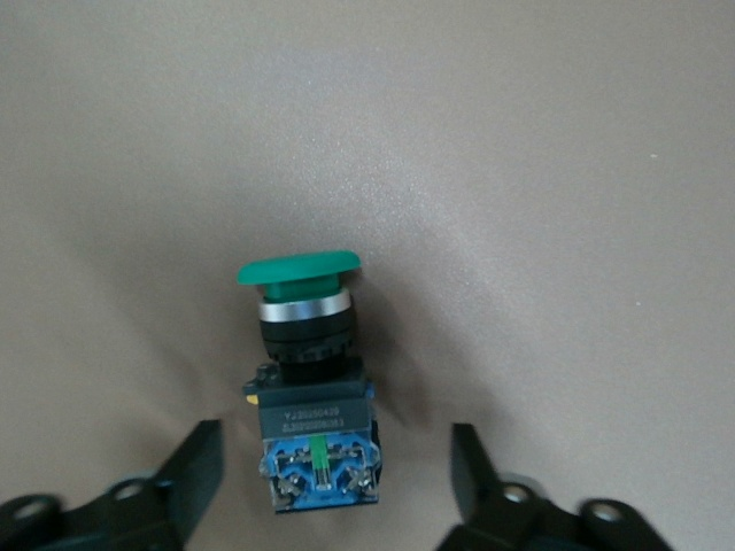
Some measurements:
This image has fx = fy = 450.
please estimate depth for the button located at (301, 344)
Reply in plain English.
12.8 cm or so.
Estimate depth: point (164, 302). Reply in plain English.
I'd say 15.7 cm.
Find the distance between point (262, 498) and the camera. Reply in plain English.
16.2 cm or so.
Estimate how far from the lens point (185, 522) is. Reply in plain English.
Estimated at 12.0 cm.
